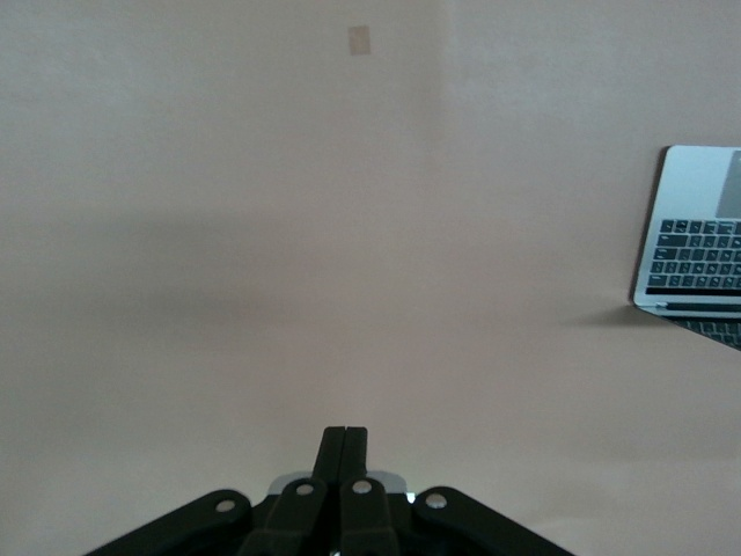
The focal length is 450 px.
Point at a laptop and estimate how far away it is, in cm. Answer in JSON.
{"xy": [688, 277], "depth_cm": 59.7}
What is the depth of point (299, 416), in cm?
65.0
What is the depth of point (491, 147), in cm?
54.2
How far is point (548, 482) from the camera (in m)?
0.702
